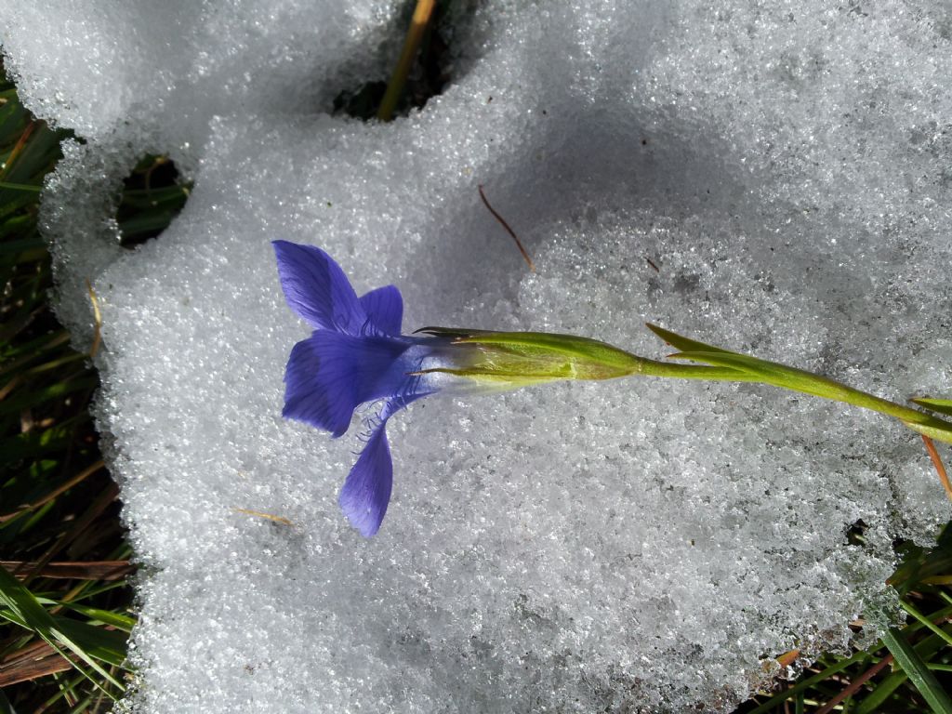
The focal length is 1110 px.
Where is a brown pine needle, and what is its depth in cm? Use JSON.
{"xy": [508, 230], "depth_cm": 18.9}
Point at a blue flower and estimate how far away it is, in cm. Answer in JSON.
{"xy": [353, 369], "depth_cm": 15.8}
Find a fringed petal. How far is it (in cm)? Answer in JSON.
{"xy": [318, 288], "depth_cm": 15.8}
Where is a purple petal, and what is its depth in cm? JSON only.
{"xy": [340, 377], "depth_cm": 15.5}
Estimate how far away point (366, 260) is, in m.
0.19
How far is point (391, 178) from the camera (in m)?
0.19
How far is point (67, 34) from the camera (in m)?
0.19
